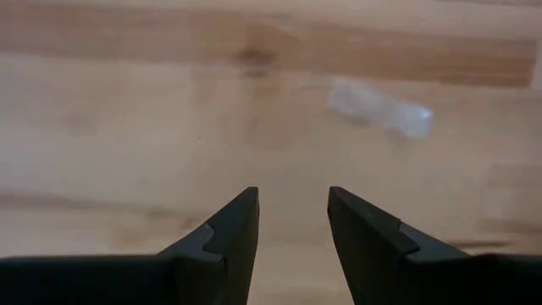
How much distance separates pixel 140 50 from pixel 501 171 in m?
0.219

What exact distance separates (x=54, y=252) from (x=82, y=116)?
0.085m

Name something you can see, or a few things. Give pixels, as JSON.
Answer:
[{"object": "small clear plastic wrapper", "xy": [381, 108]}]

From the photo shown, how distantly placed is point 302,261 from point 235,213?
10.6cm

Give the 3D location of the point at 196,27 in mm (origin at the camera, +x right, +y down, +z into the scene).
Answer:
(-40, -67, 147)

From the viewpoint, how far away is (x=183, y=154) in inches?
6.18

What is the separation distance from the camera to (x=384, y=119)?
0.155 m

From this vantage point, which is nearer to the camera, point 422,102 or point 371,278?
point 371,278

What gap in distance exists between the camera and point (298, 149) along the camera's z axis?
15.7 centimetres

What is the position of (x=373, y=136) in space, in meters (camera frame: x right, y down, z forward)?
(0.059, -0.009, 0.157)

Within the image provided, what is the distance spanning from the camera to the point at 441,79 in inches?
6.01

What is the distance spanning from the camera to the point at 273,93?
0.153m

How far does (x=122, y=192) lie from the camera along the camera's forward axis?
0.160 m

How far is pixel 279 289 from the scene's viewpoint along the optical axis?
0.557 feet

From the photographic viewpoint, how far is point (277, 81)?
0.498 feet

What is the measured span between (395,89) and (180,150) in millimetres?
127

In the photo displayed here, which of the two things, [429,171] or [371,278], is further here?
[429,171]

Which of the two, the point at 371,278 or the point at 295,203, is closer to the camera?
the point at 371,278
